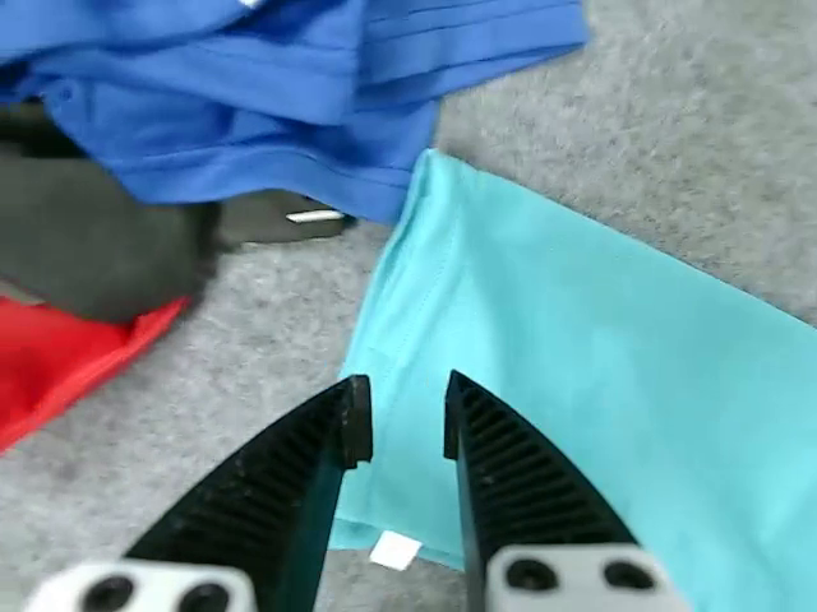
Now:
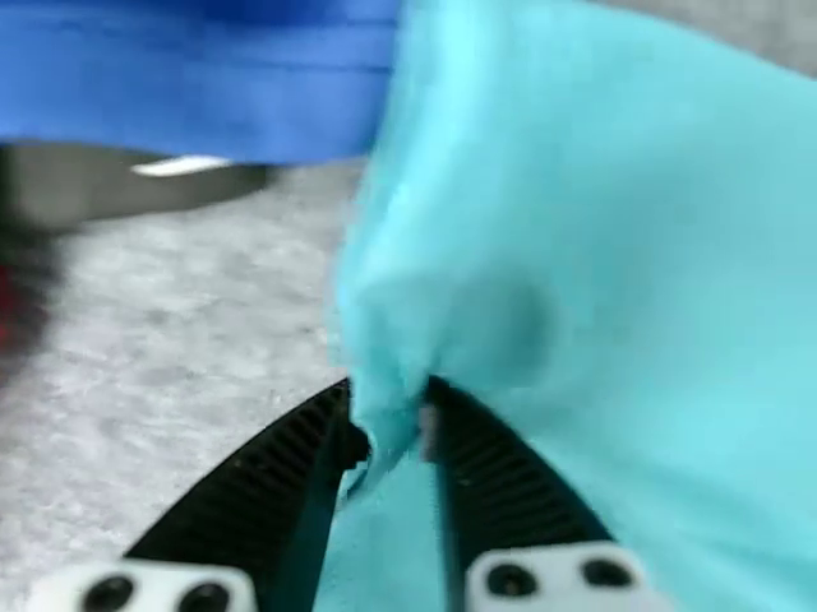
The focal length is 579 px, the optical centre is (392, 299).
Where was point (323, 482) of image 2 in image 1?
on the gripper
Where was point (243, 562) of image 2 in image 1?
on the gripper
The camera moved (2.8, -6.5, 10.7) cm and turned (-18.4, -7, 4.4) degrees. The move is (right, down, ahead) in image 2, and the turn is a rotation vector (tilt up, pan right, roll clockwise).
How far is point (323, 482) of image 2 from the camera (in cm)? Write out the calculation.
Match in image 1: it moves with the camera, so can't triangulate
Depth ≈ 10.3 cm
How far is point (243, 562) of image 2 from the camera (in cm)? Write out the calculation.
Match in image 1: it moves with the camera, so can't triangulate
Depth ≈ 8.0 cm
